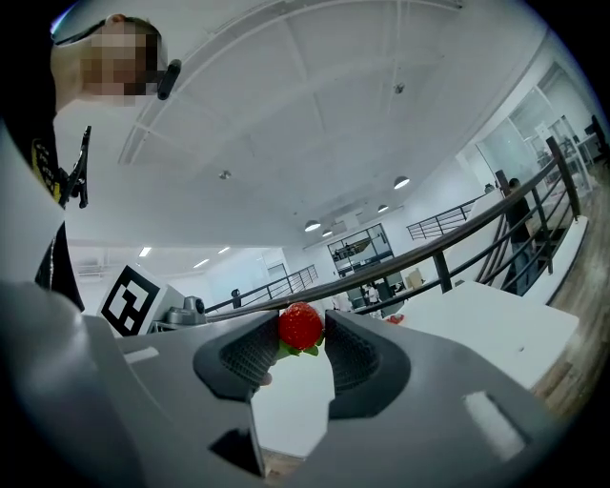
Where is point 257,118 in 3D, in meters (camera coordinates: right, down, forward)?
(-0.788, -2.025, 1.911)

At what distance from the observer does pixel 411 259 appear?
2.236 ft

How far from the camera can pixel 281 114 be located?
79.01 inches

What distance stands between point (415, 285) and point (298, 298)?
8418 millimetres

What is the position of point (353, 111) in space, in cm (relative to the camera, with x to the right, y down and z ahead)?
(99.8, -266.3, 231.7)

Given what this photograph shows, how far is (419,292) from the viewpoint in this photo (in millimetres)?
671

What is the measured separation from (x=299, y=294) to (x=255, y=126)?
8.810 feet

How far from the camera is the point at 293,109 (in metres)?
1.98

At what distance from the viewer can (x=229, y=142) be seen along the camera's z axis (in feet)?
6.76

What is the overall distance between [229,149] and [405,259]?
298.4 cm

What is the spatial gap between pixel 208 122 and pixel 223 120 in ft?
0.79

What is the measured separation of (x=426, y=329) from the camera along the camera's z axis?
0.40 m

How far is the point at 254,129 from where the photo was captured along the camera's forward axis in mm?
2057

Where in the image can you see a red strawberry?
[300,325]

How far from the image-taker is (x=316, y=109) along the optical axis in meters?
2.11
